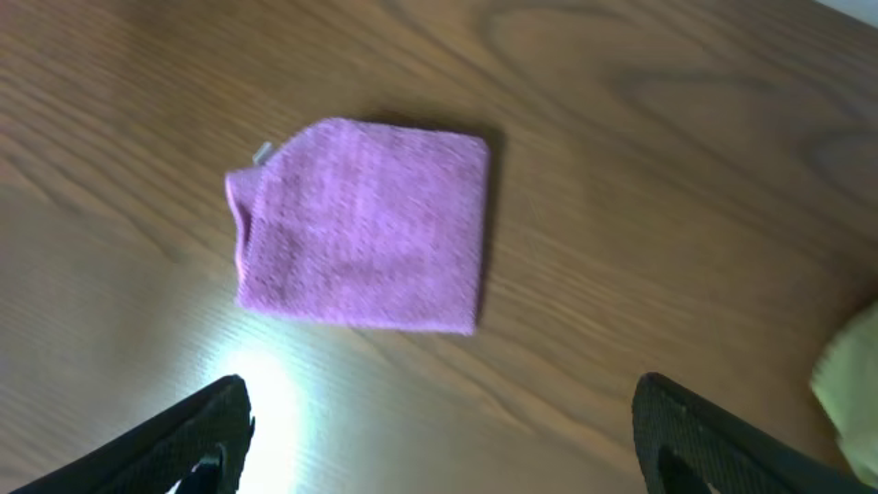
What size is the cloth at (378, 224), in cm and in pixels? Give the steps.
Actual size ≈ 15.2 cm
Opposite edges: (233, 214), (482, 232)
Size in the image = √((482 − 233)² + (232 − 214)²) = 250 px
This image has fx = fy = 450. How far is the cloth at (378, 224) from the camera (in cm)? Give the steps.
Depth = focal length × actual size / size in the image = 450 × 15.2 / 250 = 27.4 cm
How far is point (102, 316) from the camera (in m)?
0.314
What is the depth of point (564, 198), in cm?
30.6
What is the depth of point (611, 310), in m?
0.305
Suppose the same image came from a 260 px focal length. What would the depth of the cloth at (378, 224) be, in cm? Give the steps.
Depth = focal length × actual size / size in the image = 260 × 15.2 / 250 = 15.8 cm
